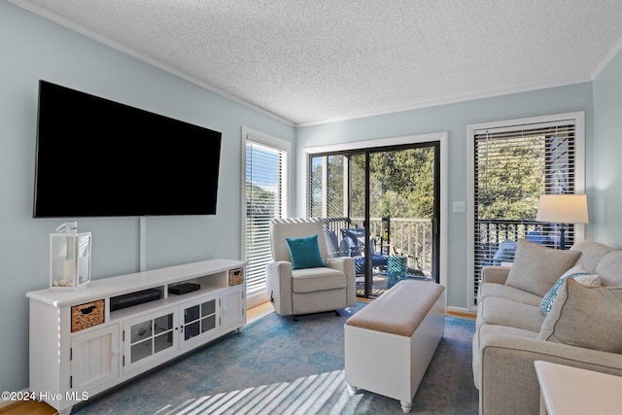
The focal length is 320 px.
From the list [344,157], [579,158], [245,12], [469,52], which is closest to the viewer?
[245,12]

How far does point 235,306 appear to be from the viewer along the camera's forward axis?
2.92 metres

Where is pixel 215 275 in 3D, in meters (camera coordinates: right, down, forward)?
(-0.87, 0.62, 2.90)

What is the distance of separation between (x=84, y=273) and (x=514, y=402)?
2446 millimetres

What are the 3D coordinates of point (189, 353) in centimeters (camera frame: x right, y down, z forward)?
(-99, 118, 256)

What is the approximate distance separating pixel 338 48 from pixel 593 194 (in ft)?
9.03

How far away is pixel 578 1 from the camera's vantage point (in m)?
1.97

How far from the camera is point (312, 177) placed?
15.5 feet

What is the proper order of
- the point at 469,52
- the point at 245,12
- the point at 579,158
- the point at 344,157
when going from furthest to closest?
the point at 344,157
the point at 579,158
the point at 469,52
the point at 245,12

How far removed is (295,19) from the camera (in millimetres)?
2156

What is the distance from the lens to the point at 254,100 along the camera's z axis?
3.73 metres

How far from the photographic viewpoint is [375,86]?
332cm

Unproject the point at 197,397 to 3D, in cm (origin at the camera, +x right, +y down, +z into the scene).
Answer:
(-70, 119, 197)

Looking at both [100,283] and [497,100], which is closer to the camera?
[100,283]

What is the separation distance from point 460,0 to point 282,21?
1.14 metres

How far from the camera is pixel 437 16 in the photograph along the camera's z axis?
211cm

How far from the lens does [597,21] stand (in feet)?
7.17

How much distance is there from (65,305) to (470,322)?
347cm

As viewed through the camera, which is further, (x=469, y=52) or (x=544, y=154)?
(x=544, y=154)

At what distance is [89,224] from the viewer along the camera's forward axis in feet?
7.57

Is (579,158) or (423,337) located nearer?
(423,337)

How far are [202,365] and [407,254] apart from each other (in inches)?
107

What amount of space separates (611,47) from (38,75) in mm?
4198
